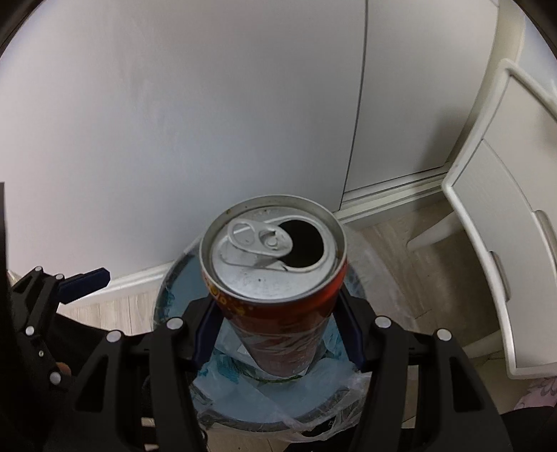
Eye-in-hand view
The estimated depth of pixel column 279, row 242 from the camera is 84 millimeters.
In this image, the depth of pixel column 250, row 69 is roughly 183 millimeters.
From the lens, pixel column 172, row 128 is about 211 millimeters away.
